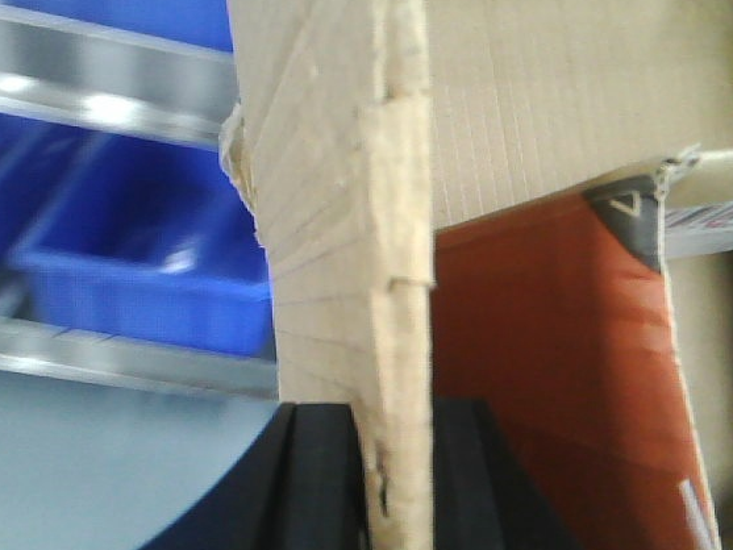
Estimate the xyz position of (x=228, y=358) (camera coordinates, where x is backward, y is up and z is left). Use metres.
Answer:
(-0.972, -0.124, 0.205)

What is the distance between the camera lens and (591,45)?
0.314m

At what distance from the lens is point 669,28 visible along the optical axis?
0.323 metres

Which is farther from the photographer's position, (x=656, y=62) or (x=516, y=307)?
(x=656, y=62)

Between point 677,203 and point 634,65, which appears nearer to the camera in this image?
point 677,203

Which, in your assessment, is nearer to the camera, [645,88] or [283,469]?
[283,469]

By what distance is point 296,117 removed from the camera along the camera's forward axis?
0.126 metres

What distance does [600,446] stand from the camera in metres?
0.145

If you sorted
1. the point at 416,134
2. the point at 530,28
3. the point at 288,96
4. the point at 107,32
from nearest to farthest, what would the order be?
1. the point at 416,134
2. the point at 288,96
3. the point at 530,28
4. the point at 107,32

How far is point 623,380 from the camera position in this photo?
135 millimetres

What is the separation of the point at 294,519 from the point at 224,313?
2.802 ft

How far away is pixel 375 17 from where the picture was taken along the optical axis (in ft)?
0.264

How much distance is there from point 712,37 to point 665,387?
272 mm

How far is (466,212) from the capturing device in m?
0.290

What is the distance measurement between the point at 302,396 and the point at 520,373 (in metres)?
0.060

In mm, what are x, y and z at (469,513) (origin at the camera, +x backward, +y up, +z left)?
(-78, -28, -12)

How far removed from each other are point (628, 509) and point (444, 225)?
6.13 inches

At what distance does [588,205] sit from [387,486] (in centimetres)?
7.9

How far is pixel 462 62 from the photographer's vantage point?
11.71 inches

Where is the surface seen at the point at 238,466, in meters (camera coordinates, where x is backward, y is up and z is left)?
(-0.091, -0.026, 0.018)

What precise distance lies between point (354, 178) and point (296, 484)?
0.043 metres

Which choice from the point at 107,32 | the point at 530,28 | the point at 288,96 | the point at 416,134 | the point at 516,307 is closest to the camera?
the point at 416,134

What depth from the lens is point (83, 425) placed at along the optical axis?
101.1 cm
